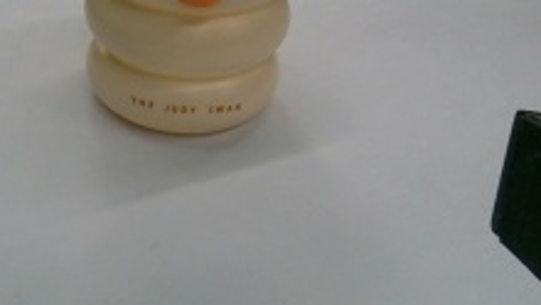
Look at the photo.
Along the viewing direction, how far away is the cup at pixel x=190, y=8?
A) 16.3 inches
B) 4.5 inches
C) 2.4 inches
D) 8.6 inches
D)
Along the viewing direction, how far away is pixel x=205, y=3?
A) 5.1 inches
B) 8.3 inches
B)
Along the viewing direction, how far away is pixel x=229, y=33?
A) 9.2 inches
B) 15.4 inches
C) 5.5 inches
A)
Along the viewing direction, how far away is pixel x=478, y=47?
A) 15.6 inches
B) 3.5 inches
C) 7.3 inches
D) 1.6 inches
A)
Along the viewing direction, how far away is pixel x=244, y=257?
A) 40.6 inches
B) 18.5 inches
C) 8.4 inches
C)
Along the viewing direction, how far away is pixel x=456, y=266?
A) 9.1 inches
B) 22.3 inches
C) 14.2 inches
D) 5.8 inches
A)
